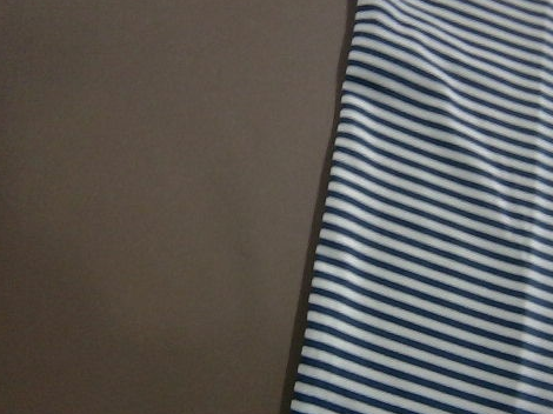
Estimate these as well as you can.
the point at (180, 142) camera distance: 8.3 inches
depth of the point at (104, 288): 7.7 inches
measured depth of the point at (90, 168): 8.0 inches
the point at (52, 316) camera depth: 7.5 inches
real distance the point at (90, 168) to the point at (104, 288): 1.7 inches
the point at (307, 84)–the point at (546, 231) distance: 4.6 inches
